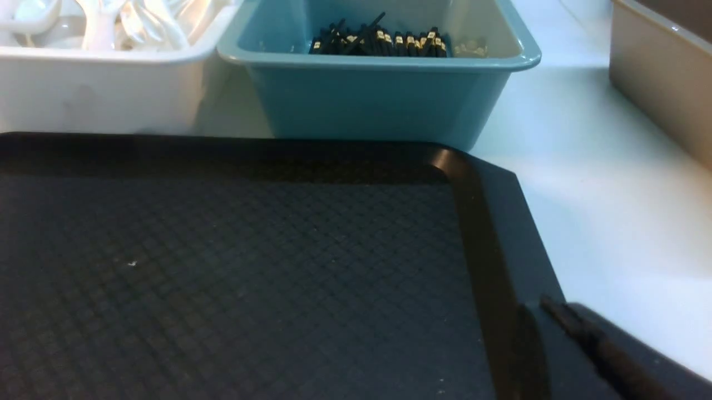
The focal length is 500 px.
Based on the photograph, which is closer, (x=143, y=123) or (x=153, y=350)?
(x=153, y=350)

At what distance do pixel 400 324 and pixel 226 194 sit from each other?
0.165 meters

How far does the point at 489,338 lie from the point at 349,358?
73 mm

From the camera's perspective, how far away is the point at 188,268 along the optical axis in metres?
0.302

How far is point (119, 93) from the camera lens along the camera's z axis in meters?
0.374

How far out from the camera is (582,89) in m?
0.524

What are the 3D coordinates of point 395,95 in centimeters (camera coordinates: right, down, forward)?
(2.1, -8.3, 36.8)

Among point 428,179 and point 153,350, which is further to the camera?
point 428,179

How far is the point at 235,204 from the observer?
0.350 meters

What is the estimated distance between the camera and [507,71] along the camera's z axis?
1.145 ft

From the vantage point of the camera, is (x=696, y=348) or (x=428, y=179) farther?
(x=428, y=179)

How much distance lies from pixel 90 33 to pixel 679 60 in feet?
1.558

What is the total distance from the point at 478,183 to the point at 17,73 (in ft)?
1.105

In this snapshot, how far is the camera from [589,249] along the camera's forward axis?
1.106 ft

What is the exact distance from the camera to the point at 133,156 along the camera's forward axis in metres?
0.392

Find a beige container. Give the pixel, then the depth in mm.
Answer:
[662,78], 436 mm

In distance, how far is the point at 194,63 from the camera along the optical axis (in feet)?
1.168

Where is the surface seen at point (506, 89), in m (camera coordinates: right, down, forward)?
(0.145, -0.124, 0.523)
